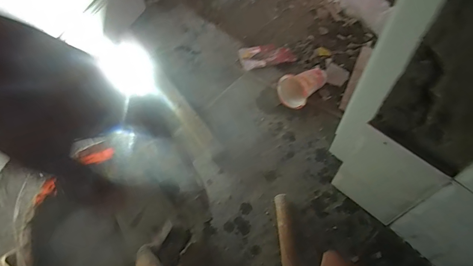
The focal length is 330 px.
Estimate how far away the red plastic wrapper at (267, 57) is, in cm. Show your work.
Opposite edges: (239, 60), (290, 50)
True span ≈ 11.9 cm
Span in pixels = √((290 − 239)² + (60 − 50)²) = 52 px
Distance from the camera = focal length × true span / span in pixels = 330 × 11.9 / 52 = 75.5 cm
